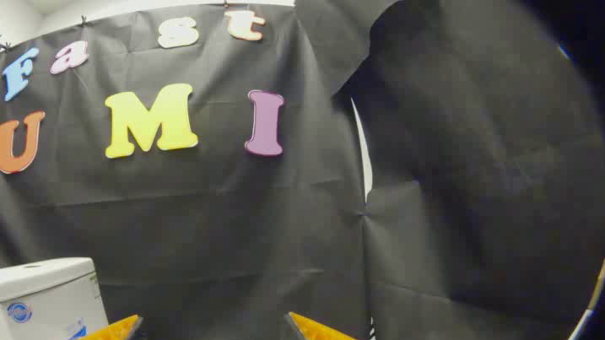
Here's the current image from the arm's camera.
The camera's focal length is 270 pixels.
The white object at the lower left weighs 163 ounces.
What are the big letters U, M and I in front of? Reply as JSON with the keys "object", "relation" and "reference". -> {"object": "letters U, M and I", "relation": "on", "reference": "black sheet"}
Is the separation between the tank seen at (32, 302) and the camera under 4 inches? -> no
Depth to the surface at (119, 32), please. -> about 35.0 inches
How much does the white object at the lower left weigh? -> It weighs 163 ounces.
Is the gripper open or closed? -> Open.
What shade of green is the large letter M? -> It's yellow, not green.
Compute the norm of the vector from the surface at (119, 32) to the surface at (124, 245). -> about 43.2 inches
